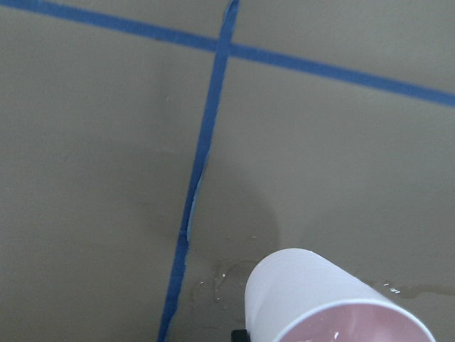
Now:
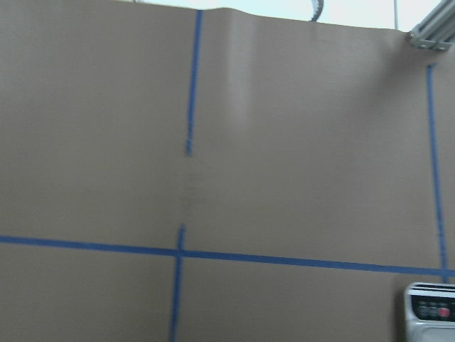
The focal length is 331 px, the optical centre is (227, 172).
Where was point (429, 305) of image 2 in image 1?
out of view
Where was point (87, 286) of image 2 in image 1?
[29, 110]
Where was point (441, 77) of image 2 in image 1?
out of view
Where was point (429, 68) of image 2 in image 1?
out of view
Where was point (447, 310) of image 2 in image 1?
out of view
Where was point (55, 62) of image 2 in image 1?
out of view
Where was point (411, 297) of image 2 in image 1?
out of view
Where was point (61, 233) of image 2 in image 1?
out of view
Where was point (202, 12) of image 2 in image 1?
out of view
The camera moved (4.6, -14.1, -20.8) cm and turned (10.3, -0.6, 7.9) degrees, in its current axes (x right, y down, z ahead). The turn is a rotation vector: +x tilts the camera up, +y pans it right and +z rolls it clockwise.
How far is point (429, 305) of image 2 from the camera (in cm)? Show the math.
Same point in image 1: out of view, so can't triangulate
Depth by eye ≈ 46.8 cm
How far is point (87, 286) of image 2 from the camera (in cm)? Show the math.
Same point in image 1: (29, 110)
Lens distortion: small
With the camera's turn undone = (29, 110) rotated by (-10.3, 0.6, -7.9) degrees = (33, 197)
Disparity in y = 197 - 286 = -89 px
Pixels from centre = 197 - 172 = 25 px
Depth = (focal length · move down - pixels from centre · move ahead) / disparity = (331 · (-14.1) - 25 · (-20.8)) / (-89) = (-4667.1 - (-520)) / (-89) = -4147.1 / (-89) = 46.6 cm
